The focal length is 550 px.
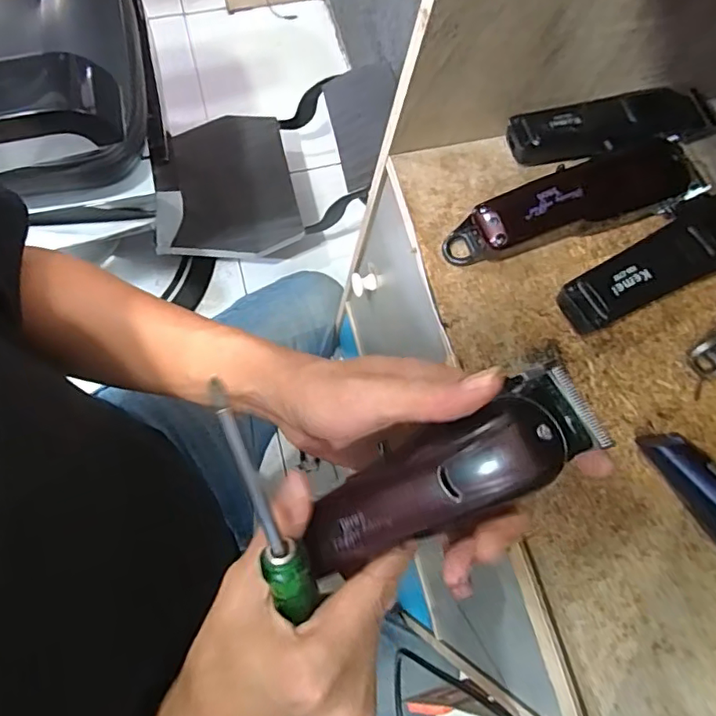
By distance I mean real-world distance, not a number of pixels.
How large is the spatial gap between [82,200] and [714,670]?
0.826 metres

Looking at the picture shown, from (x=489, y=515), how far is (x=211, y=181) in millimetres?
1115

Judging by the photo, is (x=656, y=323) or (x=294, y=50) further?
(x=294, y=50)

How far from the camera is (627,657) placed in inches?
13.10

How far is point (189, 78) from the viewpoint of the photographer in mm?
1400

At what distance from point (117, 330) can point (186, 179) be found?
3.129 feet

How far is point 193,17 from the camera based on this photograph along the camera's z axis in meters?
1.462

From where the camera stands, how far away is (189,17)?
4.781 feet

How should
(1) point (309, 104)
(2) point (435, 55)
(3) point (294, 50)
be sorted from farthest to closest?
(3) point (294, 50) → (1) point (309, 104) → (2) point (435, 55)

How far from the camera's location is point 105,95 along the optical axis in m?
0.510

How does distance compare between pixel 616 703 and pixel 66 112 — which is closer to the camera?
pixel 616 703

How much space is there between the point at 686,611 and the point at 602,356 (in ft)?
0.486

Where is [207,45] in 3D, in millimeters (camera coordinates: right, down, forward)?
(-423, -880, 1459)

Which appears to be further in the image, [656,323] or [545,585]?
[656,323]

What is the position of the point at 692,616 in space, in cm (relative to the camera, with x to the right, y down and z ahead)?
(18.1, 14.0, 34.1)

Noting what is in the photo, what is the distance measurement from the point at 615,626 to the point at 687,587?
0.048 m

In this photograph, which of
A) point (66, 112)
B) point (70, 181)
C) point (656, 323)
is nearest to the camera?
point (656, 323)

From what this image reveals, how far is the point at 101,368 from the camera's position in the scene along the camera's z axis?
376 millimetres

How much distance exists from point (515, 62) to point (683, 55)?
0.415 ft

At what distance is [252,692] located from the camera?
0.265m

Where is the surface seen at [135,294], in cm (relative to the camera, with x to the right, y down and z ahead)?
(-15.4, -4.4, 36.5)

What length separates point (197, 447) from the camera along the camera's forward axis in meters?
0.595

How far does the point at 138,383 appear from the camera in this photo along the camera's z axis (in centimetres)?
37.4
